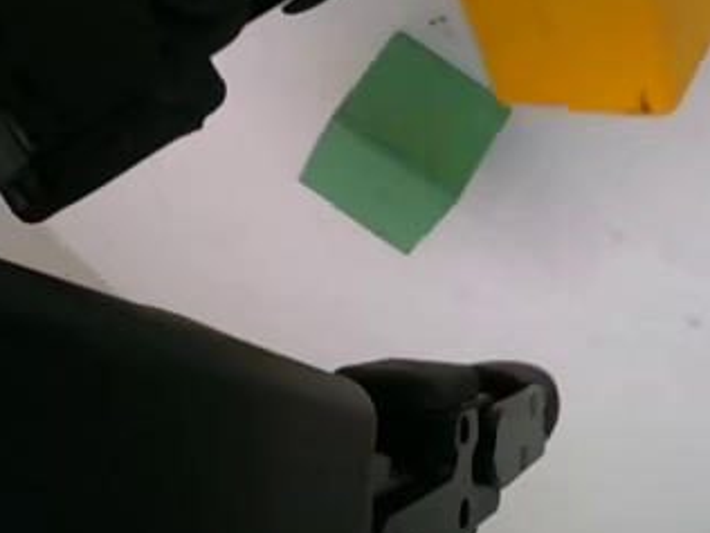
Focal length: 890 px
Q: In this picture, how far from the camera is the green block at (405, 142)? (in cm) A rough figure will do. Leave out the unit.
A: 29
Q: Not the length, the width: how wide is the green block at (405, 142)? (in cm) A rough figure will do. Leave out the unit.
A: 5
